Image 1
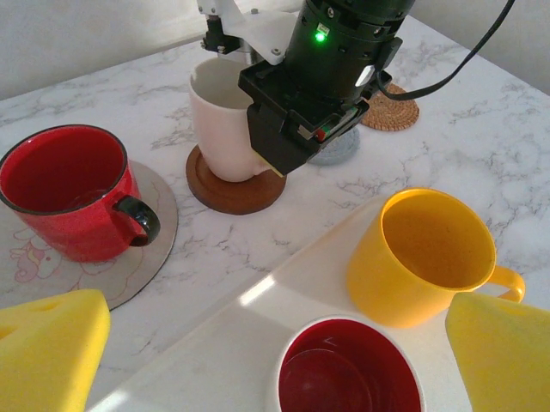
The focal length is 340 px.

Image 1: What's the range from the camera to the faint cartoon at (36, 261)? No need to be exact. 11 inches.
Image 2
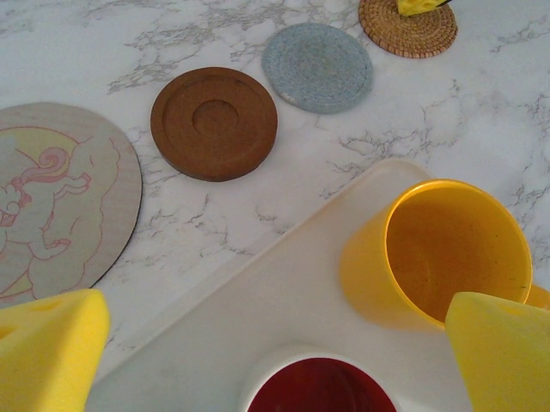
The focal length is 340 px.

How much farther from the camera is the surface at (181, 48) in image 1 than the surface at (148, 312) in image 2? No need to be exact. 10 inches.
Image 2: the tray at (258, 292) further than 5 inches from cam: Yes.
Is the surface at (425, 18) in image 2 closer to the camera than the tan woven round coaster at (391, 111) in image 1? Yes.
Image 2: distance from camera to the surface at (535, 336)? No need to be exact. 3 inches.
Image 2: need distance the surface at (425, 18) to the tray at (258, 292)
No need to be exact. 13 inches.
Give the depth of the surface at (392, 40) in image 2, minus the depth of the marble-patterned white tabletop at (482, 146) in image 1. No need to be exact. -4 inches.
